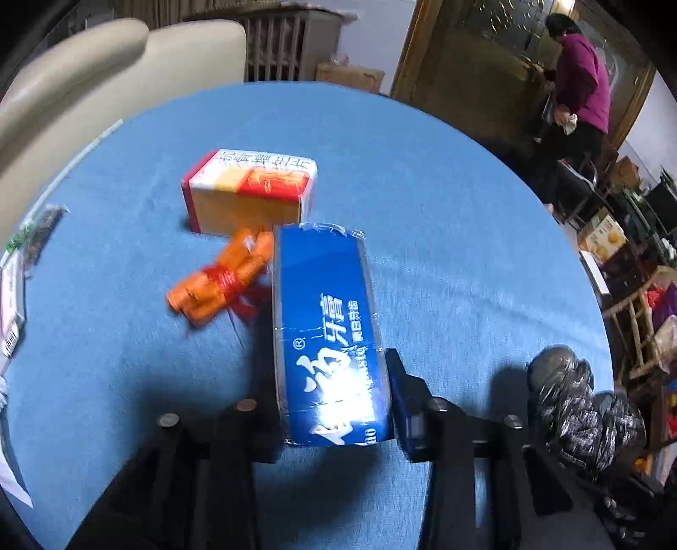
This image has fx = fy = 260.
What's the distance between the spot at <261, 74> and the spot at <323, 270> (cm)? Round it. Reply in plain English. Straight-line distance, the spot at <261, 74> to the spot at <323, 270>: 206 centimeters.
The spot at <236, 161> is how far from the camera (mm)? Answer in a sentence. The spot at <236, 161> is at a depth of 149 millimeters.
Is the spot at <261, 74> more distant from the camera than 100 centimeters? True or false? True.
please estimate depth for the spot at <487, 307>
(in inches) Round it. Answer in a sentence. The spot at <487, 307> has a depth from the camera of 7 inches.
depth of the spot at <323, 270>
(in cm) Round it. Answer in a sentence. Seen from the camera, the spot at <323, 270> lies at a depth of 10 centimeters.
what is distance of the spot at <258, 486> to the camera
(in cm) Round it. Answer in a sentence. The distance from the camera to the spot at <258, 486> is 10 centimeters.
